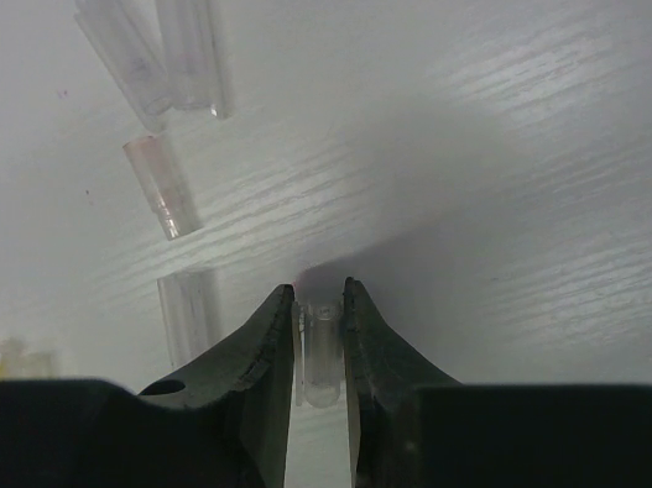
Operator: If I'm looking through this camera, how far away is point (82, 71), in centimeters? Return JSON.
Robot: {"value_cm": 15.7}
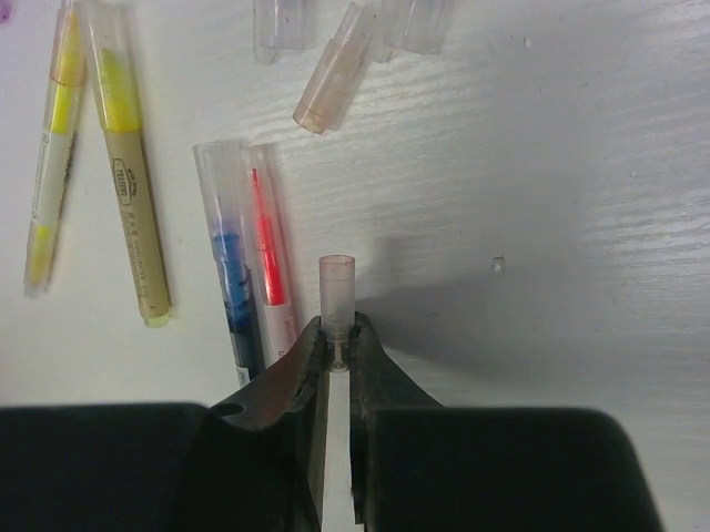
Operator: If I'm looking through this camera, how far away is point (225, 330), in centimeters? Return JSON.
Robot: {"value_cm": 17.7}
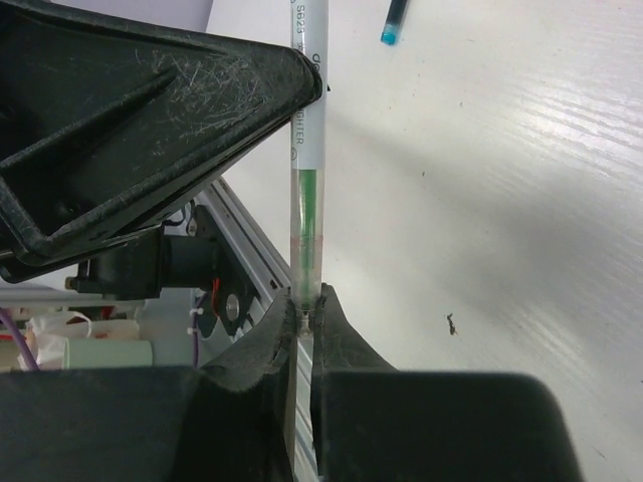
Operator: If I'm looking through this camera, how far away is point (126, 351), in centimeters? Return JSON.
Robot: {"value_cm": 64.1}
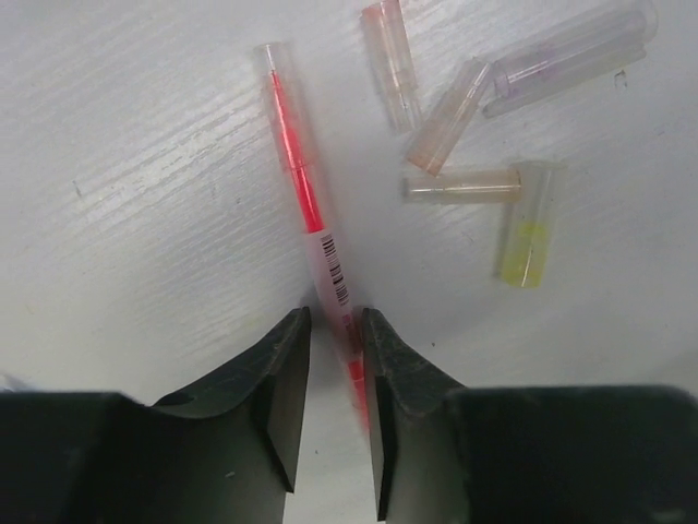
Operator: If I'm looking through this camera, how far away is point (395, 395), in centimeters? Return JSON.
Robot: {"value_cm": 7.2}
